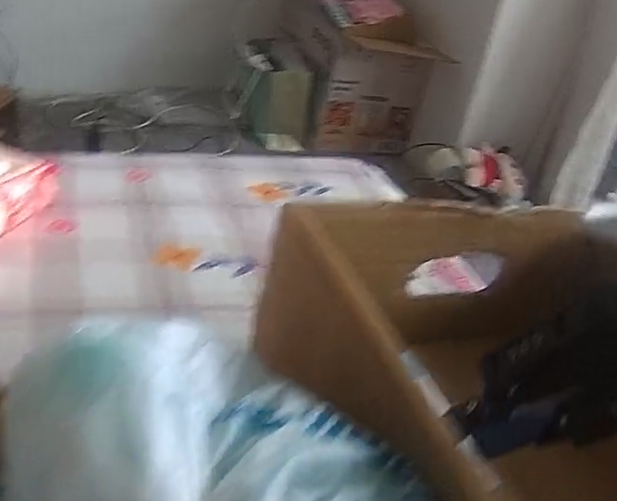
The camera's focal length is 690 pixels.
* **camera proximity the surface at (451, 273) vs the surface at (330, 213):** the surface at (330, 213)
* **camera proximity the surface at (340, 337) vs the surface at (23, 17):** the surface at (340, 337)
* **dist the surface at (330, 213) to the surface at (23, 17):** 1.7 m
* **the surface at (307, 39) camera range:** 1.9 m
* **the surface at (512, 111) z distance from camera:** 1.8 m
